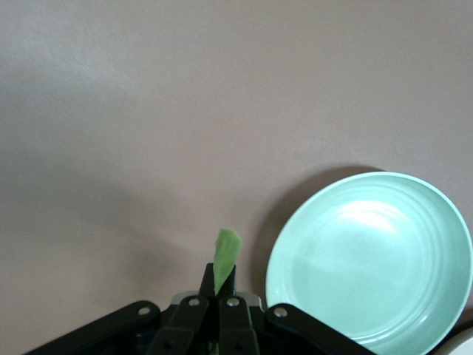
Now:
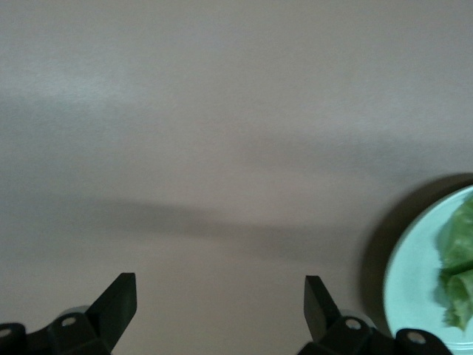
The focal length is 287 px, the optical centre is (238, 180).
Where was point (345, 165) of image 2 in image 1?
[278, 124]
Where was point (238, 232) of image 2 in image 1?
[154, 160]
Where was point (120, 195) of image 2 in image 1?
[39, 82]
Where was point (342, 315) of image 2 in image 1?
on the gripper
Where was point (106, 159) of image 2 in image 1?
[34, 38]
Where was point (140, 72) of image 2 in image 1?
out of view
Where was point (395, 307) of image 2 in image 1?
[289, 278]
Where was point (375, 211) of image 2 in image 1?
[295, 180]
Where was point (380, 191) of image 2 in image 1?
[305, 161]
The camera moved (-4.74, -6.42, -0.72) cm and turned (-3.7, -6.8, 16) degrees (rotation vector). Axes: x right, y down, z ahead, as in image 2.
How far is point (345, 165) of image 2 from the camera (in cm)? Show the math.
In image 1: (278, 124)
Lens distortion: small
Without the rotation = (278, 124) rotated by (3.7, 6.8, -16) degrees = (294, 89)
Disparity in y = 89 - 165 = -76 px
Pixels from centre = 89 - 180 = -91 px
Depth = (focal length * move down - pixels from centre * move ahead) / disparity = (287 * (-6.42) - (-91) * (-0.72)) / (-76) = (-1842.54 - 65.52) / (-76) = -1908.06 / (-76) = 25.1 cm
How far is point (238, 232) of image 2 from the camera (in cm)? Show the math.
In image 1: (154, 160)
Lens distortion: small
Without the rotation = (154, 160) rotated by (3.7, 6.8, -16) degrees = (185, 161)
Disparity in y = 161 - 232 = -71 px
Pixels from centre = 161 - 180 = -19 px
Depth = (focal length * move down - pixels from centre * move ahead) / disparity = (287 * (-6.42) - (-19) * (-0.72)) / (-71) = (-1842.54 - 13.68) / (-71) = -1856.22 / (-71) = 26.1 cm
